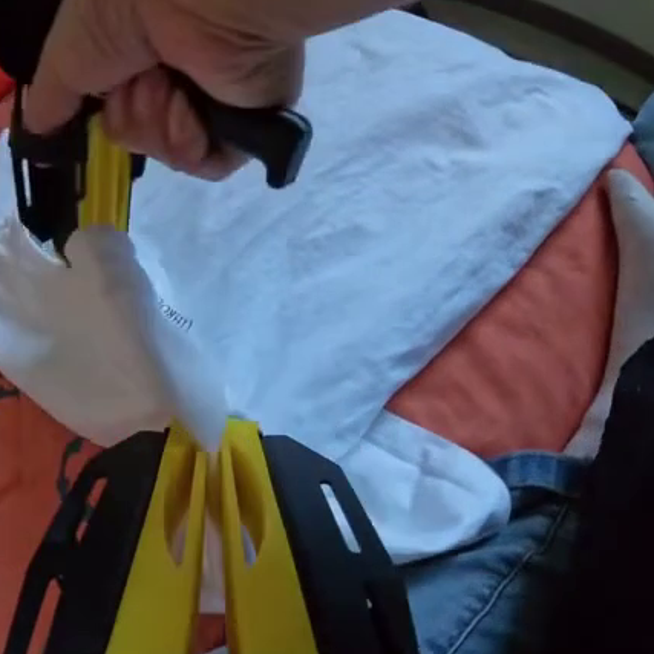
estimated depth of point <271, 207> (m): 0.369
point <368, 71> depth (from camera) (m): 0.407
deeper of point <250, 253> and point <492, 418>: point <250, 253>
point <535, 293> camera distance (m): 0.330
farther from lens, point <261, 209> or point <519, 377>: point <261, 209>
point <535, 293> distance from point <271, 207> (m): 0.224
